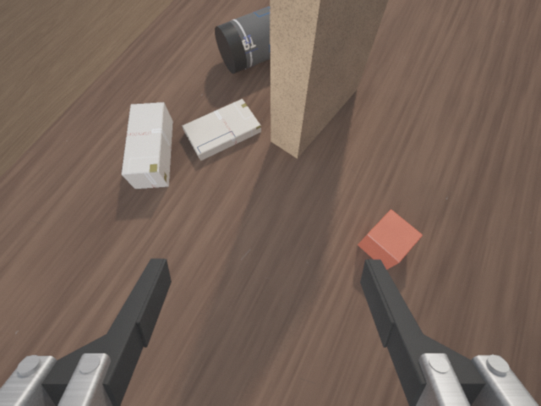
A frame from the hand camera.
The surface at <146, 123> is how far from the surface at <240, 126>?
roughly 9.3 cm
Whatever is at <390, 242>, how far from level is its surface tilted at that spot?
roughly 0 degrees
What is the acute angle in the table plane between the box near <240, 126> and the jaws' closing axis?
roughly 30 degrees
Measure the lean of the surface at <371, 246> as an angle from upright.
roughly 0 degrees
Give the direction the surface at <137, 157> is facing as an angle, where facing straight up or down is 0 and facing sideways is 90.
roughly 0 degrees
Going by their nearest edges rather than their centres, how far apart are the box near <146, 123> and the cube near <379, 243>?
roughly 19.4 cm
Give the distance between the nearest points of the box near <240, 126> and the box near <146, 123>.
roughly 1.4 cm
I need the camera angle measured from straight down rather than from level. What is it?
roughly 23 degrees
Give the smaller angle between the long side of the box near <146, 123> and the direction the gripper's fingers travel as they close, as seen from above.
roughly 86 degrees
